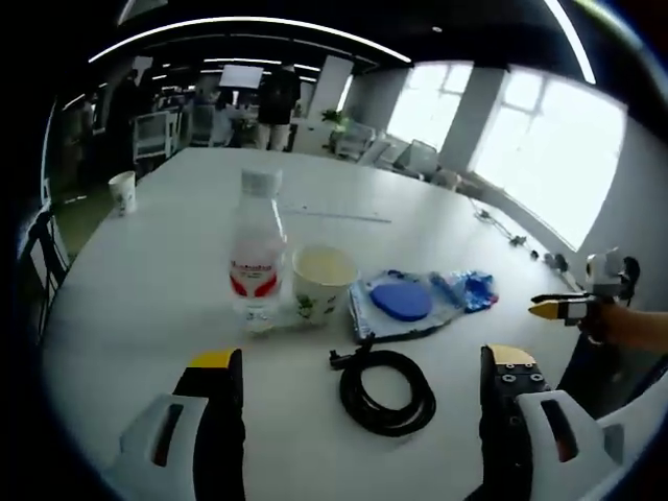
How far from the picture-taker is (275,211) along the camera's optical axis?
0.165 metres

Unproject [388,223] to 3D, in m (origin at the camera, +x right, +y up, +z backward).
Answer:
(0.086, 0.088, -0.573)

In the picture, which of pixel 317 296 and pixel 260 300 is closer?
pixel 260 300

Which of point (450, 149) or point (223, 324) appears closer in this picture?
point (223, 324)

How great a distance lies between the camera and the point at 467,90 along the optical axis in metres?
2.224

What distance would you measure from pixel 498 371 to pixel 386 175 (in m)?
1.084

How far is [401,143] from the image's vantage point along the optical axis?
354.5 cm

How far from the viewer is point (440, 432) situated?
178 millimetres

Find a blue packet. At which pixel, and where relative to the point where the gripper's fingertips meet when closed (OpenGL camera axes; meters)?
[471, 287], offset (0.242, -0.012, -0.291)

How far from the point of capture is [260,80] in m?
2.124

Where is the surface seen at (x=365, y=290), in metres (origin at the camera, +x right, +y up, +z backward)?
(0.014, -0.049, -0.323)

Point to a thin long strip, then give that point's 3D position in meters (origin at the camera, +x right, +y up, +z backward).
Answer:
(334, 215), at (-0.051, 0.099, -0.516)

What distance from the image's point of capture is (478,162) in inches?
94.02

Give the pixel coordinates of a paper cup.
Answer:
[323, 281]

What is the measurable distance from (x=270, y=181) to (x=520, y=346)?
19.37 inches

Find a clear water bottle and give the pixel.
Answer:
(258, 251)

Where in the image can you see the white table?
(157, 302)

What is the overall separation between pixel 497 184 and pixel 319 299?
9.098 ft

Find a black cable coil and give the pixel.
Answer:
[386,387]

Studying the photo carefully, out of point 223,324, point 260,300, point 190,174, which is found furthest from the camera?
point 190,174

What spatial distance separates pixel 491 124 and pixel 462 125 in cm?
46.4

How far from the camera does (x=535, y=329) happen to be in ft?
1.280

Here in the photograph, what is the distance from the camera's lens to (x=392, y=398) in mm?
207
